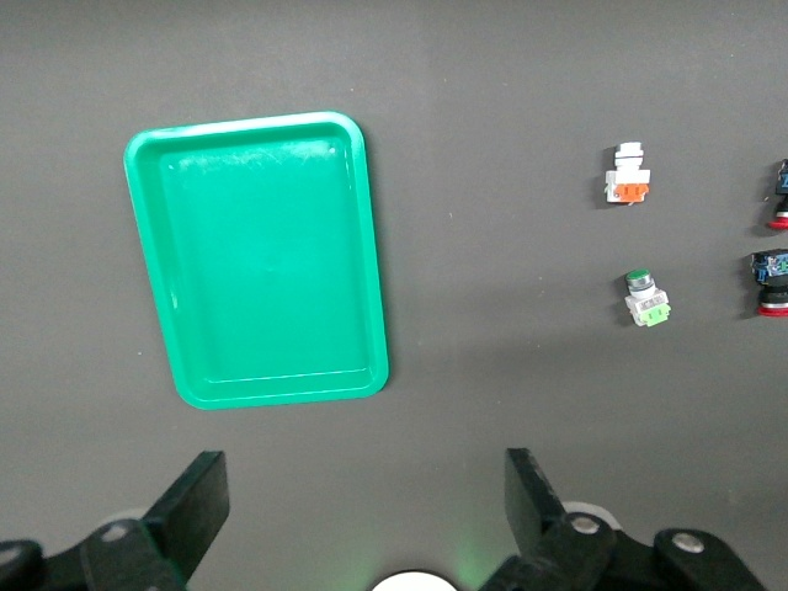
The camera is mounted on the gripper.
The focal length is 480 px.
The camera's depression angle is 75°.
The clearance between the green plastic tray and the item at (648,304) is 0.286 meters.
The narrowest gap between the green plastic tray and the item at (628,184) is 0.262 meters.
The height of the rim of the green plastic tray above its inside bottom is 0.029 meters.
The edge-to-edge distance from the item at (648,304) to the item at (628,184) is 0.081 meters.
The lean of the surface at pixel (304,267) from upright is 90°.
